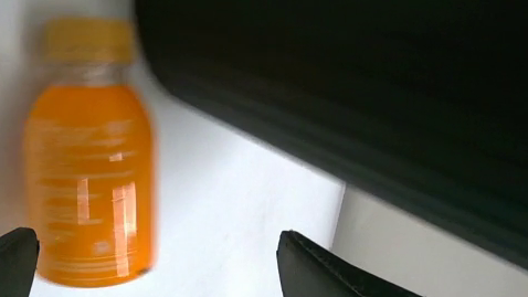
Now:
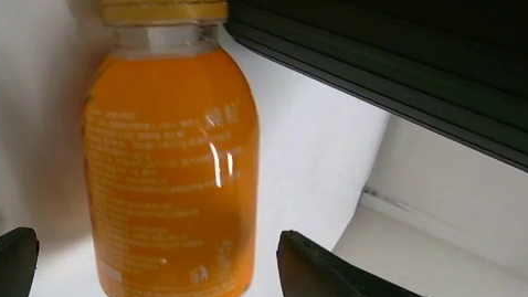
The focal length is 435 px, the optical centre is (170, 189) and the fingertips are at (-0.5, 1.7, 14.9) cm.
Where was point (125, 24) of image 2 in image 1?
[61, 64]
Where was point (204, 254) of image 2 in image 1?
[106, 231]
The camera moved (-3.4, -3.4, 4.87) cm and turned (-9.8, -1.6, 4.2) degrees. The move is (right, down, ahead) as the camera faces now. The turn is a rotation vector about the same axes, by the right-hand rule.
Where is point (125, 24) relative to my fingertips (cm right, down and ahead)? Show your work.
Same point in image 1: (61, 64)
Lens distortion: small
Corrected for the turn = (61, 64) rotated by (9.8, 1.6, -4.2) degrees = (55, -12)
Shift in x = 55 - 125 = -70 px
Pixels from centre = 55 - 170 = -115 px
Depth = (focal length × move right - pixels from centre × move ahead) / shift = (435 × (-3.4) - (-115) × 4.87) / (-70) = (-1479 - (-560.05)) / (-70) = -918.95 / (-70) = 13.1 cm
Right of the camera = (x - centre x) × depth / focal length = (125 - 170) × 13.1 / 435 = -1.4 cm
Down from the camera = (y - centre y) × depth / focal length = (24 - 189) × 13.1 / 435 = -5.0 cm
Offset = (right, down, depth) - fingertips = (-1.4, -5.0, 13.1) - (-0.5, 1.7, 14.9) = (-0.9, -6.7, -1.8) cm
If I closed now, would that point be between the fingertips? no
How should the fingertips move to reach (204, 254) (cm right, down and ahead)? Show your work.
Same point in image 1: (106, 231)
Lens distortion: small
Corrected for the turn = (106, 231) rotated by (9.8, 1.6, -4.2) degrees = (119, 161)
Shift in y = 161 - 254 = -93 px
Pixels from centre = 161 - 189 = -28 px
Depth = (focal length × move down - pixels from centre × move ahead) / shift = (435 × (-3.4) - (-28) × 4.87) / (-93) = (-1479 - (-136.36)) / (-93) = -1342.64 / (-93) = 14.4 cm
Right of the camera = (x - centre x) × depth / focal length = (204 - 170) × 14.4 / 435 = 1.1 cm
Down from the camera = (y - centre y) × depth / focal length = (254 - 189) × 14.4 / 435 = 2.2 cm
Offset = (right, down, depth) - fingertips = (1.1, 2.2, 14.4) - (-0.5, 1.7, 14.9) = (1.6, 0.5, -0.5) cm
If I closed now, would that point be between the fingertips? yes
